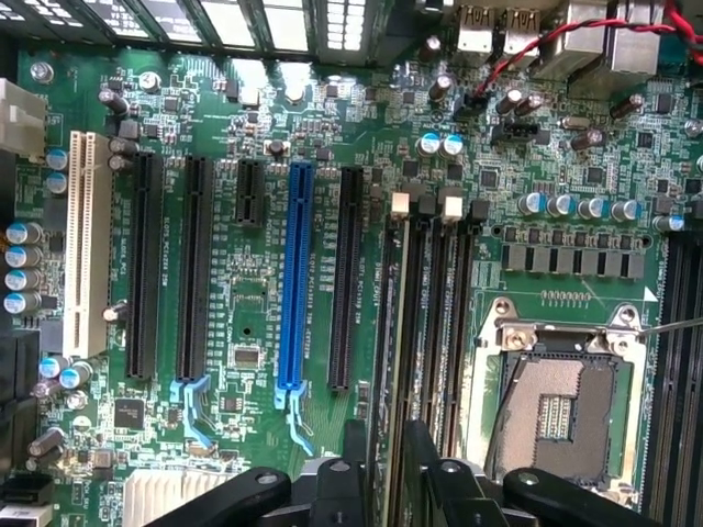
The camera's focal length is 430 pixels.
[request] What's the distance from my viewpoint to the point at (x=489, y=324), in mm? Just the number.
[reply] 185
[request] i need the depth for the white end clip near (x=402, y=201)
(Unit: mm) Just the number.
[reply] 162
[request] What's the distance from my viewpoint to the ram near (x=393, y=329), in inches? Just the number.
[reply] 7.2
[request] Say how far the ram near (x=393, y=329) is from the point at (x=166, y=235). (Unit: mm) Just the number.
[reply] 102
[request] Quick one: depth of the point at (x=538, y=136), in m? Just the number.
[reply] 0.182
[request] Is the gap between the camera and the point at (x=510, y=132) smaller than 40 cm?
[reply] yes
